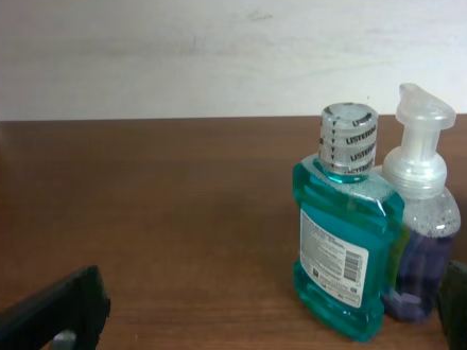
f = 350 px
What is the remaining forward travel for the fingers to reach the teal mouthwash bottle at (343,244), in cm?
9.7 centimetres.
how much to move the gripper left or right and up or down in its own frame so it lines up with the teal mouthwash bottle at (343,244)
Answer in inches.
Right: 1.7 inches, then down: 2.7 inches.
